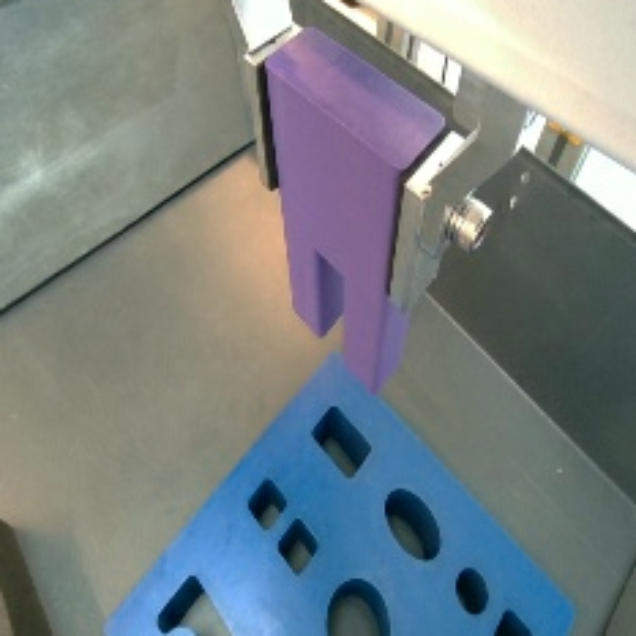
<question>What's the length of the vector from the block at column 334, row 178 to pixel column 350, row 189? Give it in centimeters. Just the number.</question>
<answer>0.7</answer>
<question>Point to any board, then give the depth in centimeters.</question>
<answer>column 214, row 555, 30.1 cm</answer>
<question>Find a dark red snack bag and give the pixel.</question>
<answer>Not found</answer>
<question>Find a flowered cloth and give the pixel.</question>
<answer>Can't see any flowered cloth</answer>
